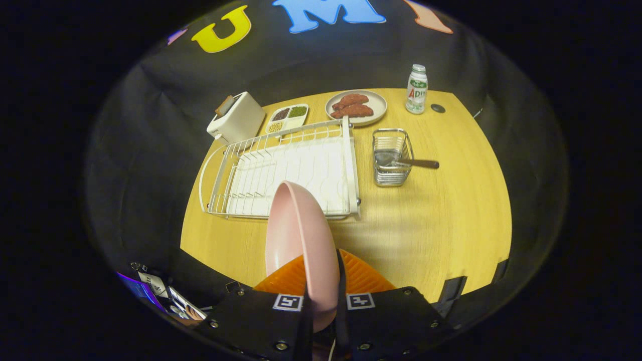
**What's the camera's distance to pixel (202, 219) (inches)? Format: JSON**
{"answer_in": 19}

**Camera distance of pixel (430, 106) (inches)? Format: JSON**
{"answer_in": 16}

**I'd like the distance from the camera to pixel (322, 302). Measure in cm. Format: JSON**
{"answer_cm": 7}

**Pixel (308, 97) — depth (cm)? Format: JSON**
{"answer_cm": 59}

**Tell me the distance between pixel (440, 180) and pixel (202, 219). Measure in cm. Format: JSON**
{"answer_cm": 76}

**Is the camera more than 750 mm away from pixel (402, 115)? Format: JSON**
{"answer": false}

